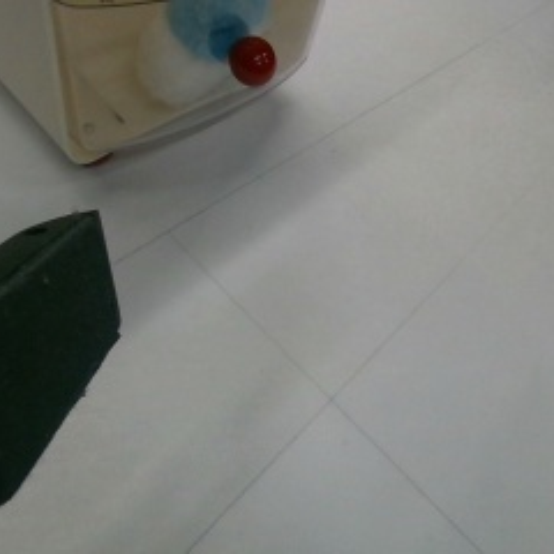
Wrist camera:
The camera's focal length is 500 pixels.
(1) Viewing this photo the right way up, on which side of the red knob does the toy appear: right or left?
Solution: left
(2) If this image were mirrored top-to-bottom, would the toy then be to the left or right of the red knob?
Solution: left
